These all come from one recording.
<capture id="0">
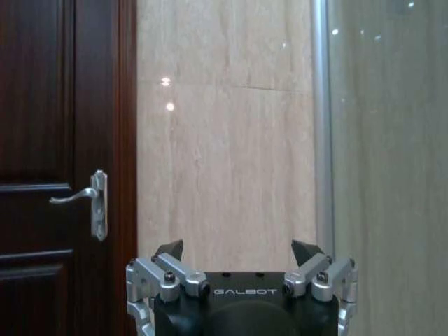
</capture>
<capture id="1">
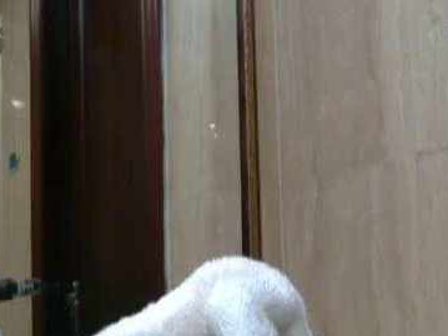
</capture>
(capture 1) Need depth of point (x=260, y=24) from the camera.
35.7 in from the camera.

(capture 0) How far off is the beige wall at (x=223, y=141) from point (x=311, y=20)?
Close to 15.5 in.

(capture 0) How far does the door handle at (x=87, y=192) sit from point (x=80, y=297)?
That's roughly 8.7 in.

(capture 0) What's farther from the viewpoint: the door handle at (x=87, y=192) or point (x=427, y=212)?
Point (x=427, y=212) is the farther one.

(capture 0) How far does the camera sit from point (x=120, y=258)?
21.4 in.

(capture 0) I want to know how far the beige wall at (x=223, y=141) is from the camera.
It's roughly 24.6 in from the lens.

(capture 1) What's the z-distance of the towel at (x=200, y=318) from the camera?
The towel at (x=200, y=318) sits about 7.8 in away.

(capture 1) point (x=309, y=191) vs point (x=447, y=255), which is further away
Point (x=309, y=191) sits farther back.

